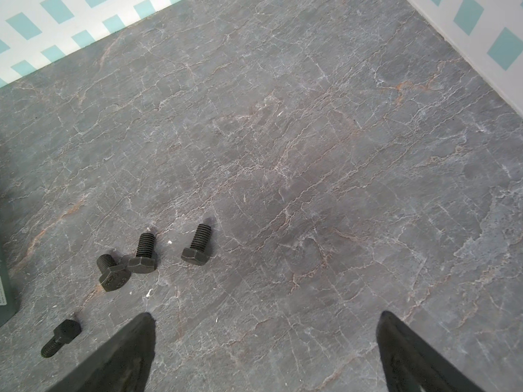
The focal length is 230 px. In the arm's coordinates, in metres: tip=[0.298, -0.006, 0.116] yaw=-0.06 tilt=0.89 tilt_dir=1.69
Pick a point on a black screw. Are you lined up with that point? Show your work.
Black screw: at (142, 264)
Where the gripper would land, going straight down: (290, 316)
Gap right in the image ≈ -0.130 m
Gap up in the image ≈ 0.040 m
Image right, in the arm's axes = (cos(yaw), sin(yaw)) = (cos(-0.06), sin(-0.06)) = (0.998, -0.060)
Image up, in the arm's axes = (-sin(yaw), cos(yaw)) = (0.060, 0.998)
Move = gap right * image right + gap up * image up = -0.130 * (0.998, -0.060) + 0.040 * (0.060, 0.998) = (-0.127, 0.048) m
New position = tip + move = (0.298, -0.006) + (-0.127, 0.048) = (0.171, 0.042) m
Distance to move = sqrt((-0.127)^2 + 0.048^2) = 0.136 m
Lined up (within 0.02 m)? 0.136 >= 0.02, so no
